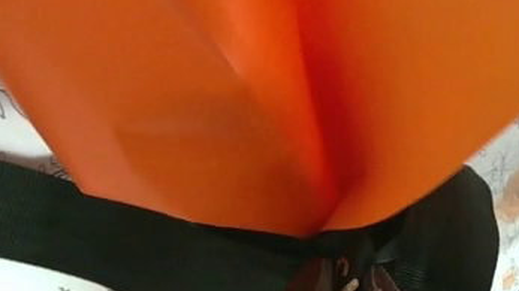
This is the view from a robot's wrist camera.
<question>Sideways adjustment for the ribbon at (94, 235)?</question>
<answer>Roughly 7.1cm left for the ribbon at (94, 235).</answer>
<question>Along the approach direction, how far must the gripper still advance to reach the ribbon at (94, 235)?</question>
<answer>Looks like 1.6cm.</answer>
